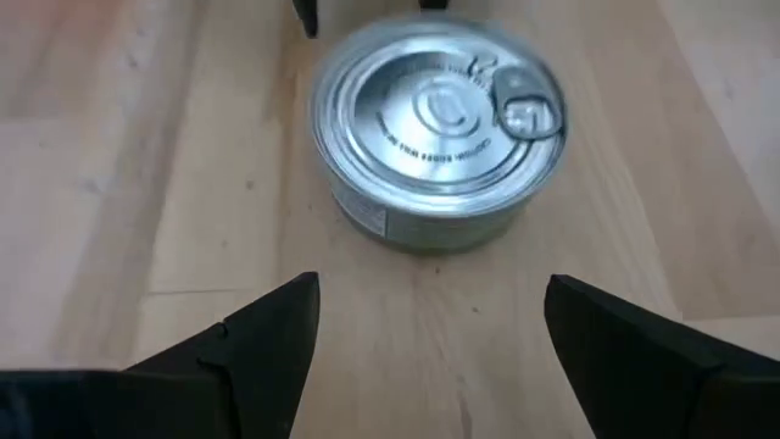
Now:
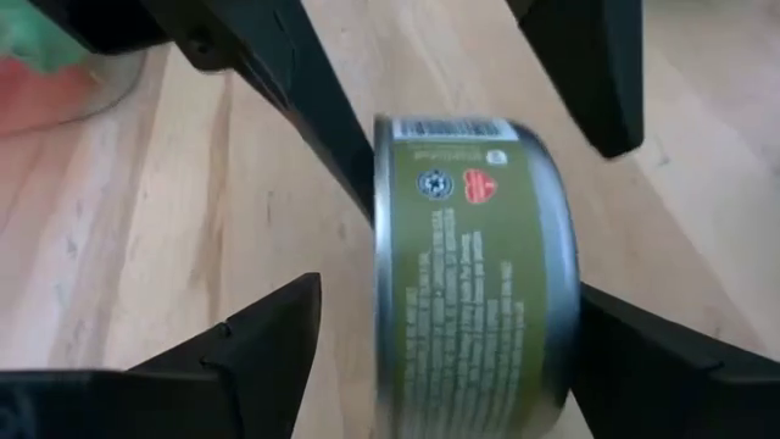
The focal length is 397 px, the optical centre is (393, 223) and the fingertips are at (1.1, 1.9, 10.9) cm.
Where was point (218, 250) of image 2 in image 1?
[292, 92]
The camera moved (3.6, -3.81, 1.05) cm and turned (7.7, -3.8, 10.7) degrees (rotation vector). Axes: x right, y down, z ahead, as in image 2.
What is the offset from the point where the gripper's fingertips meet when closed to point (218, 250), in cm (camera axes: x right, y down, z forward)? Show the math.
Same point in image 1: (292, 92)
Lens distortion: small
With the camera's turn undone = (292, 92) rotated by (-7.7, 3.8, -10.7) degrees = (306, 168)
Disparity in x = 306 - 218 = 88 px
Pixels from centre = 306 - 393 = -87 px
Depth = (focal length * move right - pixels from centre * move ahead) / disparity = (397 * 3.6 - (-87) * 1.05) / 88 = (1429.2 - (-91.35)) / 88 = 1520.55 / 88 = 17.3 cm
Right of the camera = (x - centre x) * depth / focal length = (218 - 393) * 17.3 / 397 = -7.6 cm
Down from the camera = (y - centre y) * depth / focal length = (250 - 223) * 17.3 / 397 = 1.2 cm
From the fingertips = (right, down, depth) - fingertips = (-7.6, 1.2, 17.3) - (1.1, 1.9, 10.9) = (-8.7, -0.7, 6.4) cm
Between the fingers? no
